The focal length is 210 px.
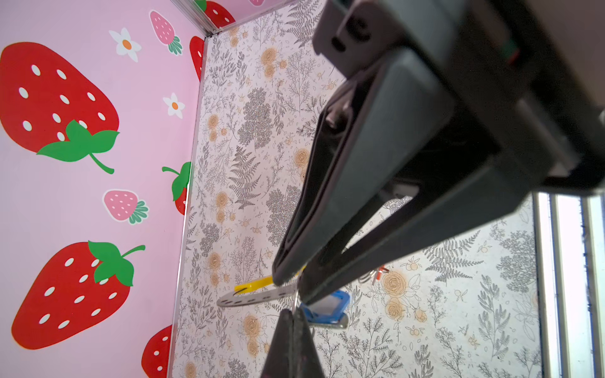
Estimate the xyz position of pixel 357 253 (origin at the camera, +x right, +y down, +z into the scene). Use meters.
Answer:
(0.024, 0.019, 0.078)

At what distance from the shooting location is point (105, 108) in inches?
18.02

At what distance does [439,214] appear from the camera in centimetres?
6.5

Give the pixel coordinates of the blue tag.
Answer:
[328,306]

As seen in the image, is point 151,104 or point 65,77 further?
point 151,104

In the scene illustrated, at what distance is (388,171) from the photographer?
61mm

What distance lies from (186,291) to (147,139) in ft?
1.25

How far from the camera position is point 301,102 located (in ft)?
1.60

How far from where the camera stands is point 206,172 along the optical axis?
1.926 feet

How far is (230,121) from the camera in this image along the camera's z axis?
57.3 centimetres

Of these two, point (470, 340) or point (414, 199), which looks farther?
point (470, 340)

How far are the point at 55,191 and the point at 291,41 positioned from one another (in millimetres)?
574

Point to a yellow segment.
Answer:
(254,283)

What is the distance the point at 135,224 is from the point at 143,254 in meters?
0.07

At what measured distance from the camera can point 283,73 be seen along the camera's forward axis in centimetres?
51.9

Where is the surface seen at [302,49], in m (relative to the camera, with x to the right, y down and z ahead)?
(0.022, -0.333, 0.503)

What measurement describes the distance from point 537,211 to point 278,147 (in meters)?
0.45

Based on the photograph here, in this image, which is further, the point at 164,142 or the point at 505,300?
the point at 164,142

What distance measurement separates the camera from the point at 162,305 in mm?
569
